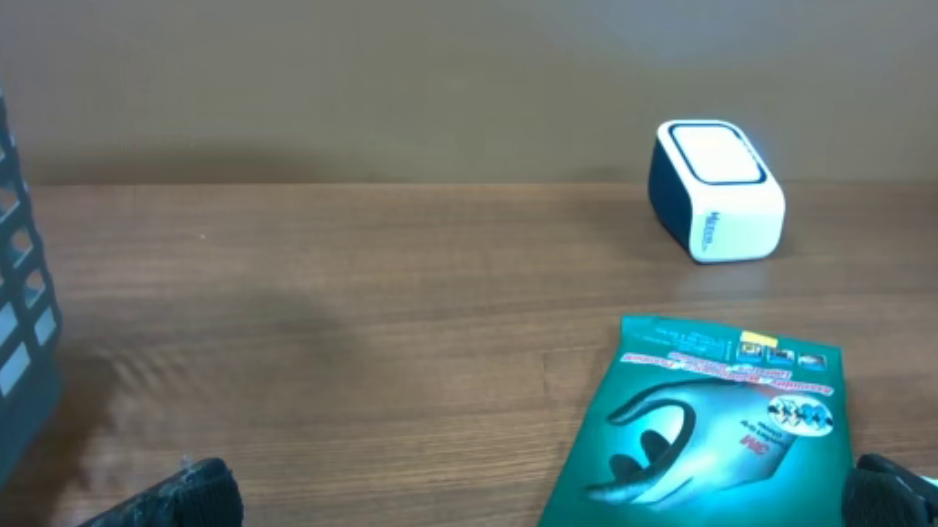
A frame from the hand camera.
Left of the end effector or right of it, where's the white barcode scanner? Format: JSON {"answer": "right"}
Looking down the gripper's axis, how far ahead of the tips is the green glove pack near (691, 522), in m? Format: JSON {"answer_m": 0.114}
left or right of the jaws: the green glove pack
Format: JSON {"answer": "right"}
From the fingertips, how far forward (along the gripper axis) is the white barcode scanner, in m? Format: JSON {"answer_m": 0.392}
